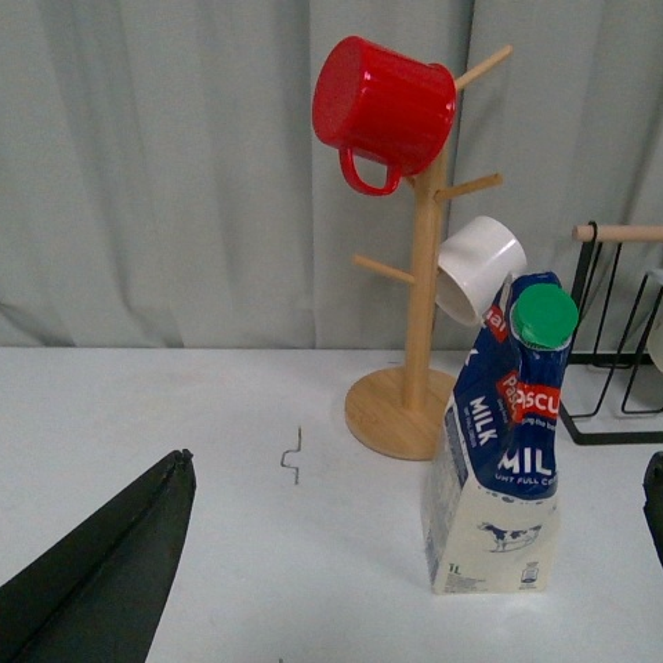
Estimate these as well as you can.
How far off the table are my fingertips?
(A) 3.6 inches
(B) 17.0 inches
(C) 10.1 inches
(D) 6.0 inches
(C)
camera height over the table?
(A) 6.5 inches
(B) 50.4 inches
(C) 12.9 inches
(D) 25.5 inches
(C)
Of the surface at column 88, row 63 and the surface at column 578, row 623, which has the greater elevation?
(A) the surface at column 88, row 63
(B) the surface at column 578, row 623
(A)
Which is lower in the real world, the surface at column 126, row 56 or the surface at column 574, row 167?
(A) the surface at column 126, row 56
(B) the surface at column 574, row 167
(B)
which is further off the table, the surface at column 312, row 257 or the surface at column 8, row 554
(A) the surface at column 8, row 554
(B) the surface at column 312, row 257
(B)
